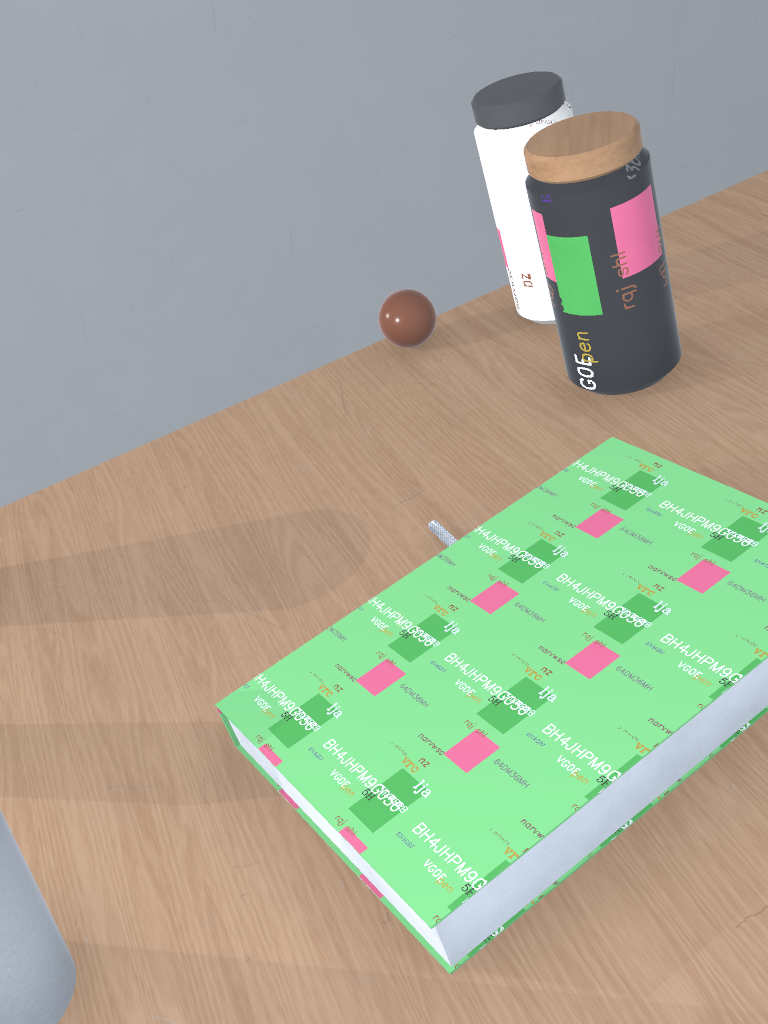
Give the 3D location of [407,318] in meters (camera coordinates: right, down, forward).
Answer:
(0.016, -0.129, 0.818)

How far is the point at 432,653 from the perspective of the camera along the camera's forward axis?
1.775 feet

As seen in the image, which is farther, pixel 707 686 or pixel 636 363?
pixel 636 363

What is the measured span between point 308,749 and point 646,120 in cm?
86.1

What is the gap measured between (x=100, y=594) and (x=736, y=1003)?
0.43 m

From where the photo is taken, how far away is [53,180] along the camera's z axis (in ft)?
3.30

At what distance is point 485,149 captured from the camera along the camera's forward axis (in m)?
0.76

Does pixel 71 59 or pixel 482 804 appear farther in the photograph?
pixel 71 59

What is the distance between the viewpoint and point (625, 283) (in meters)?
0.68

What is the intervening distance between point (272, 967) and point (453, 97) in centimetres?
83.8

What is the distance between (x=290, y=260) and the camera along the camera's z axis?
111.1 cm

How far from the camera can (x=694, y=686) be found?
48.2 cm

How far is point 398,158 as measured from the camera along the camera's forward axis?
110.3cm

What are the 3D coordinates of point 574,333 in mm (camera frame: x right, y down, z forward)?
(109, -103, 705)

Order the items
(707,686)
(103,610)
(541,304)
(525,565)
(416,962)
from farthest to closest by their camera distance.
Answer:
(541,304) → (103,610) → (525,565) → (707,686) → (416,962)

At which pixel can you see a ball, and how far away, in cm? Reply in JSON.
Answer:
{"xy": [407, 318], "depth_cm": 81.8}

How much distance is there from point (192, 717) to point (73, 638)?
0.384 ft

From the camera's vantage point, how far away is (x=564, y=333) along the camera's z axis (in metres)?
0.71
